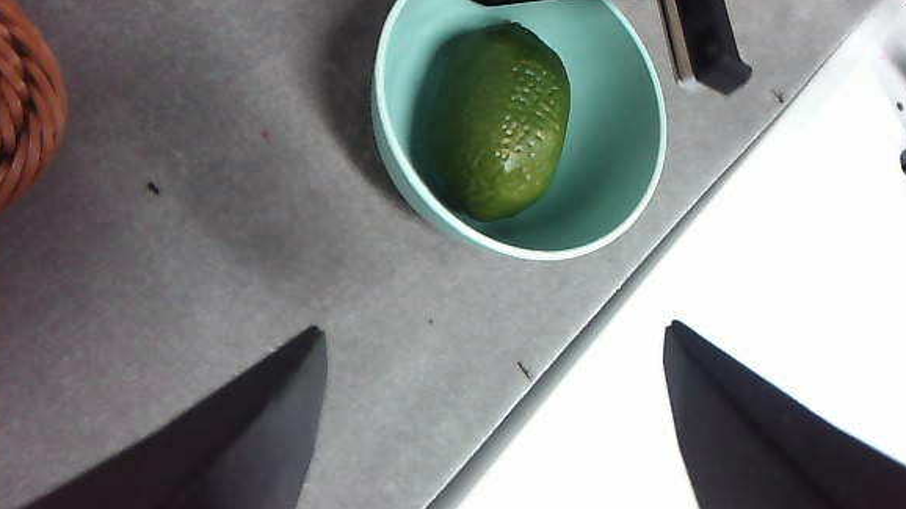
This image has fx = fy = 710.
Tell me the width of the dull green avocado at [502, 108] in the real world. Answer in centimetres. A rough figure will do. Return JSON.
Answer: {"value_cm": 5}
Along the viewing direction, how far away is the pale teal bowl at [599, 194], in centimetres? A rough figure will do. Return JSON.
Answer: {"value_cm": 29}
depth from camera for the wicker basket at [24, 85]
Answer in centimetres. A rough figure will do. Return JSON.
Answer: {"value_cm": 18}
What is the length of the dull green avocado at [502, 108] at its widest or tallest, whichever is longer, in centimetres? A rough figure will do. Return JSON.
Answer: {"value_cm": 8}
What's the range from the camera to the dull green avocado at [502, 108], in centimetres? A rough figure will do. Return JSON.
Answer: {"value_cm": 26}
